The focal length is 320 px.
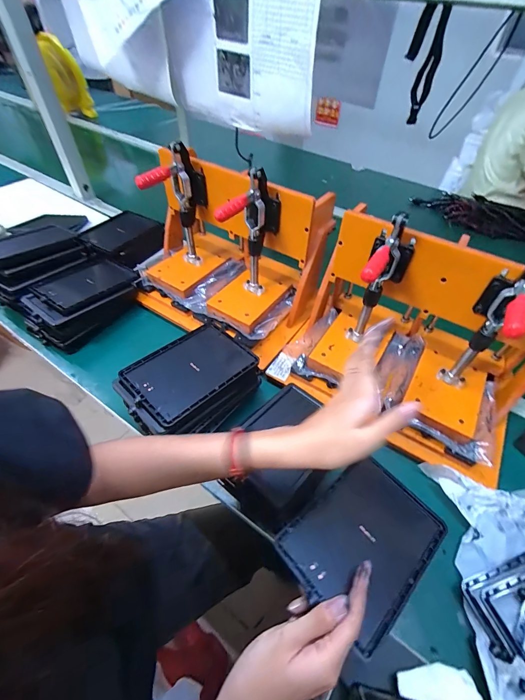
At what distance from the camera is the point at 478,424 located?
45.8 centimetres

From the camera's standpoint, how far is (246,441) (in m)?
0.315

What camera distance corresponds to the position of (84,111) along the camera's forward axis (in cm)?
166.1

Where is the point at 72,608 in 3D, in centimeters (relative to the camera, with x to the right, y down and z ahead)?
(-13.0, 17.8, 22.3)

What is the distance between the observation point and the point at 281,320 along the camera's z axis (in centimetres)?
62.4

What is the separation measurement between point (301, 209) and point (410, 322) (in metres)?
0.284

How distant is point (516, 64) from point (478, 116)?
426 mm

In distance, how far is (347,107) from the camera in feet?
7.556

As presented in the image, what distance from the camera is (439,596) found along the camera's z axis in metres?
0.373

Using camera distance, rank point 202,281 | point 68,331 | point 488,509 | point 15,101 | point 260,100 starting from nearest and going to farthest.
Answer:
point 488,509 < point 260,100 < point 68,331 < point 202,281 < point 15,101

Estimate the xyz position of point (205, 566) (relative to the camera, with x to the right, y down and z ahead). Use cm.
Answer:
(-9.7, 37.1, 54.2)

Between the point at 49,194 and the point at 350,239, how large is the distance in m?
1.037

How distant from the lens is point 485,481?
0.435m

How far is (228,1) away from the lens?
18.17 inches

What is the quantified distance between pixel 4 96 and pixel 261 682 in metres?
2.855

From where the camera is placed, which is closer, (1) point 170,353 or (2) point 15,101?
(1) point 170,353

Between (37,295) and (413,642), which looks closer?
(413,642)

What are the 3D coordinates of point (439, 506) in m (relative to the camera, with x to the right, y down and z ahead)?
(0.255, 0.224, 0.440)

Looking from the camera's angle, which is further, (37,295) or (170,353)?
(37,295)

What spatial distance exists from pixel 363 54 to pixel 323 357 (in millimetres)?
747

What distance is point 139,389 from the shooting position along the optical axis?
16.88 inches

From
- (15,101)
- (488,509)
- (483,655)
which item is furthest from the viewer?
(15,101)

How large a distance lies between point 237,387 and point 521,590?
1.386 feet
